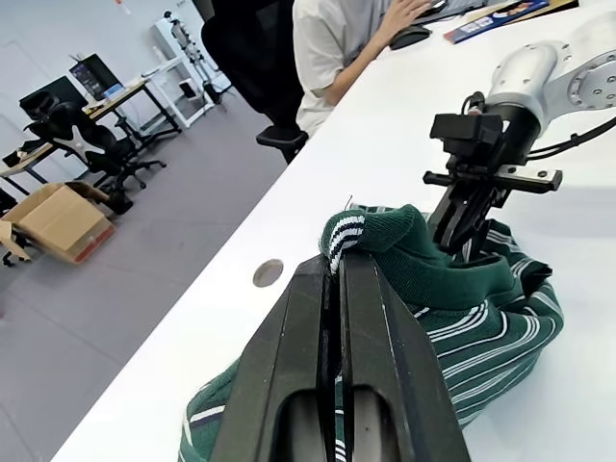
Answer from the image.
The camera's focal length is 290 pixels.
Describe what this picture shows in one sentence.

Two robot grippers handle a striped green garment on a white table, while a person sits at the far side and an office with desks, chairs and a cardboard box is visible in the background.

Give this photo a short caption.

Robot arms handling a striped green garment

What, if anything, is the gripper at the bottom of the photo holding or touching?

It is pinching a piece of green fabric with white stripes between its fingers.

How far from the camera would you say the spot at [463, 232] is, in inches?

9

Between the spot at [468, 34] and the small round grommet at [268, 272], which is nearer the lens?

small round grommet at [268, 272]

